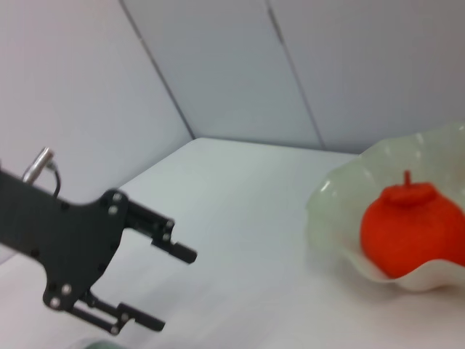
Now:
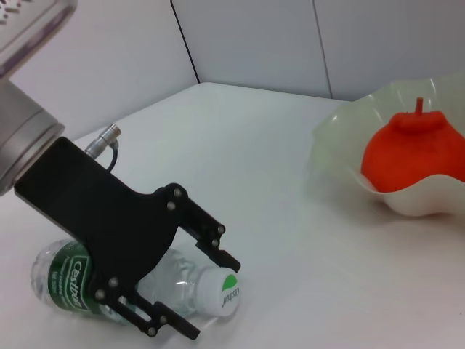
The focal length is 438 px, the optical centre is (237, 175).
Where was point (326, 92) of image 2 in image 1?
[317, 144]
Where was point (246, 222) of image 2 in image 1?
[250, 305]
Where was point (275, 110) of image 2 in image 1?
[269, 167]
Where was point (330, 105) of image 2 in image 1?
[323, 158]
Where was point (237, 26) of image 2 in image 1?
[223, 86]
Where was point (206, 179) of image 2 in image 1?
[207, 253]
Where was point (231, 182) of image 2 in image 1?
[232, 256]
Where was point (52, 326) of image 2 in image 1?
out of view
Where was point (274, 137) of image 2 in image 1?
[270, 198]
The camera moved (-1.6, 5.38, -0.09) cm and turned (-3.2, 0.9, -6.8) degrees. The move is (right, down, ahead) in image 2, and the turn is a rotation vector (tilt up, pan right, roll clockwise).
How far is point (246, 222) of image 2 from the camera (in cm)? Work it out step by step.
In image 1: (250, 305)
Lens distortion: small
Without the rotation = (250, 305) rotated by (3.2, -0.9, 6.8) degrees = (229, 279)
Parallax in y = 279 − 222 = 57 px
Pixels from centre = 279 − 175 = 104 px
Depth = (focal length × move down − pixels from centre × move ahead) / parallax = (438 × 5.38 − 104 × (-0.09)) / 57 = (2356.44 − (-9.36)) / 57 = 2365.8 / 57 = 41.5 cm
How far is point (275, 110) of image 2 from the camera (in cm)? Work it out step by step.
In image 1: (269, 167)
Lens distortion: small
Without the rotation = (269, 167) rotated by (3.2, -0.9, 6.8) degrees = (264, 146)
Parallax in y = 146 − 110 = 36 px
Pixels from centre = 146 − 175 = -29 px
Depth = (focal length × move down − pixels from centre × move ahead) / parallax = (438 × 5.38 − (-29) × (-0.09)) / 36 = (2356.44 − 2.61) / 36 = 2353.83 / 36 = 65.4 cm
